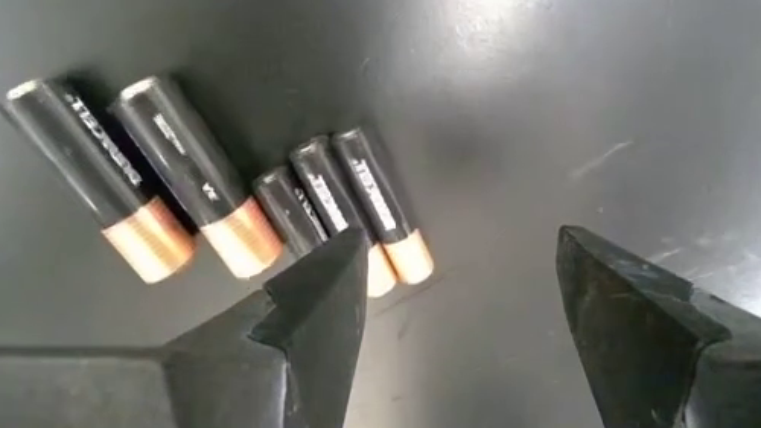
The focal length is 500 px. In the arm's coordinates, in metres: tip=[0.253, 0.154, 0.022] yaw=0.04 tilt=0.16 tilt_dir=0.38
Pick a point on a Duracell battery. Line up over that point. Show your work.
Duracell battery: pixel (44, 107)
Spot straight below the gripper: (437, 200)
Error right in the picture ≈ -0.087 m
Error up in the picture ≈ 0.031 m
Picture right, in the arm's axes = (cos(yaw), sin(yaw)) = (cos(0.04), sin(0.04)) = (0.999, 0.040)
Picture up, in the arm's axes = (-sin(yaw), cos(yaw)) = (-0.040, 0.999)
Move = error right × picture right + error up × picture up = -0.087 × (0.999, 0.040) + 0.031 × (-0.040, 0.999) = (-0.088, 0.027) m
Target = tip + move = (0.253, 0.154) + (-0.088, 0.027) = (0.165, 0.181) m
Length of the move = √((-0.088)² + 0.027²) = 0.092 m
Lined up before the move (within 0.02 m)? 0.092 ≥ 0.02, so no
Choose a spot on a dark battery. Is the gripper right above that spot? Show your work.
Dark battery: pixel (362, 159)
Spot straight below the gripper: (437, 200)
Error right in the picture ≈ -0.020 m
Error up in the picture ≈ 0.016 m
Picture right, in the arm's axes = (cos(yaw), sin(yaw)) = (cos(0.04), sin(0.04)) = (0.999, 0.040)
Picture up, in the arm's axes = (-sin(yaw), cos(yaw)) = (-0.040, 0.999)
Move = error right × picture right + error up × picture up = -0.020 × (0.999, 0.040) + 0.016 × (-0.040, 0.999) = (-0.021, 0.015) m
Target = tip + move = (0.253, 0.154) + (-0.021, 0.015) = (0.232, 0.169) m
Length of the move = √((-0.021)² + 0.015²) = 0.026 m
Lined up (within 0.02 m)? 0.026 ≥ 0.02, so no
